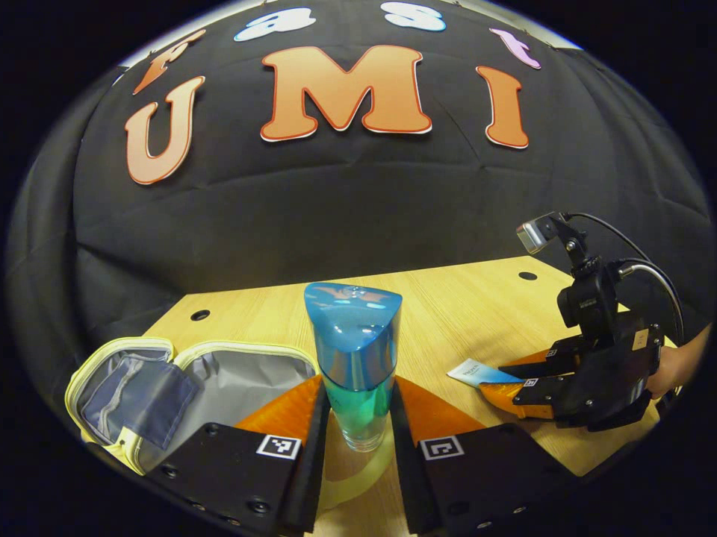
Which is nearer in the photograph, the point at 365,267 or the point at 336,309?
the point at 336,309

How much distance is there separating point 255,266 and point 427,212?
500mm

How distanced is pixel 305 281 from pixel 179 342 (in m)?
0.397

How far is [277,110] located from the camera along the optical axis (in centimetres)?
41.0

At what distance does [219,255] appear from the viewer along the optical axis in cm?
58.9

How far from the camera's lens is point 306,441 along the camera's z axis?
0.221 ft

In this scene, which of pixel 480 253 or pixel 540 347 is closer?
pixel 540 347

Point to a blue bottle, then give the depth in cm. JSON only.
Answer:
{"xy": [354, 358], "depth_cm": 8.3}

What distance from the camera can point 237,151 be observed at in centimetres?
45.0

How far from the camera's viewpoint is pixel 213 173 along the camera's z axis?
0.466m

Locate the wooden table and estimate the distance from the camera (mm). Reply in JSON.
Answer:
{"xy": [451, 313], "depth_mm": 464}

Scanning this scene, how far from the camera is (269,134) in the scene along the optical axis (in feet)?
1.447

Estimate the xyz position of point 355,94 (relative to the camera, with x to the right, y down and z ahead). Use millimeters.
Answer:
(-8, -455, 410)

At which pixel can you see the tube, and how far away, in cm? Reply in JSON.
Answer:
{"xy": [477, 371], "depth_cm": 29.2}

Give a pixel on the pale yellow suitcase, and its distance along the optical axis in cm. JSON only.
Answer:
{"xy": [197, 388], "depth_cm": 26.3}

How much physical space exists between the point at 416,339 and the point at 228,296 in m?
0.551

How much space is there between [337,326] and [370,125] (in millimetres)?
549

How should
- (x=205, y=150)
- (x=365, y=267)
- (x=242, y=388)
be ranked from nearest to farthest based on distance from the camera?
1. (x=242, y=388)
2. (x=205, y=150)
3. (x=365, y=267)

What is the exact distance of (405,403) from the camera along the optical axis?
102mm

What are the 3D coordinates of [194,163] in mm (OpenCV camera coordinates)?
(-410, -299, 439)

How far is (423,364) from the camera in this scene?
33.7cm
